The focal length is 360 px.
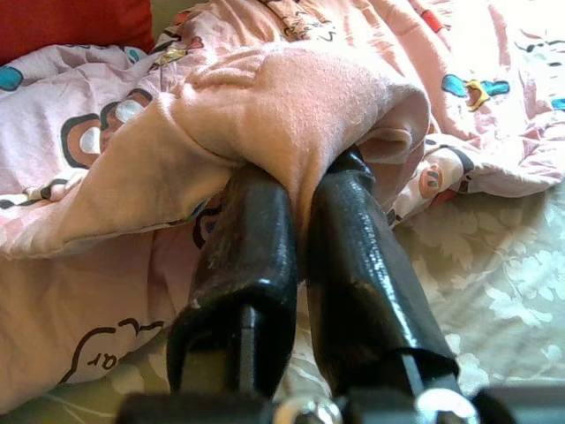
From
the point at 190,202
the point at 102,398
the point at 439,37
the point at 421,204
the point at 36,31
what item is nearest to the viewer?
the point at 190,202

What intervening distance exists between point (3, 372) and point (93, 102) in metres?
0.334

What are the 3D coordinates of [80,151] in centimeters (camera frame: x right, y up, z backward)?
(-23.3, 6.7, -41.1)

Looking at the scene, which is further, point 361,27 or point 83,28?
point 361,27

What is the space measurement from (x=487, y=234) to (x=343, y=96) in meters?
0.409

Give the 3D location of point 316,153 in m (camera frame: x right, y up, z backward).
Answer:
(0.007, 0.011, -0.069)

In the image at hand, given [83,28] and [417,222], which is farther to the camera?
[83,28]

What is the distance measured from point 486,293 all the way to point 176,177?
0.374m

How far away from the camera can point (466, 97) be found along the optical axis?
1.682ft

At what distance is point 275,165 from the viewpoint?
0.069 m

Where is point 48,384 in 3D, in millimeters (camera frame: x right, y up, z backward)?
(-179, -137, -273)

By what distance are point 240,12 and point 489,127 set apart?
0.469m

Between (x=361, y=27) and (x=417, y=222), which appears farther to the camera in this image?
(x=361, y=27)

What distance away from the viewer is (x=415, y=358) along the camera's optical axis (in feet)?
0.228

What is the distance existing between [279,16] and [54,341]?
0.598 metres

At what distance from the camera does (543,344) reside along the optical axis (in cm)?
33.9

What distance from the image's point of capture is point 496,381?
317 millimetres

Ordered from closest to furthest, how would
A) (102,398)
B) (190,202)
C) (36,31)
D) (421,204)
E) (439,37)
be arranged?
1. (190,202)
2. (102,398)
3. (421,204)
4. (36,31)
5. (439,37)

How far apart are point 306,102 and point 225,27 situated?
623 millimetres

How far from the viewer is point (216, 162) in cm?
9.0

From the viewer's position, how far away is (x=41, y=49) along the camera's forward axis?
1.602 ft

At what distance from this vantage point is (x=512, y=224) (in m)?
0.419

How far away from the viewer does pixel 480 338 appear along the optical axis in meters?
0.339
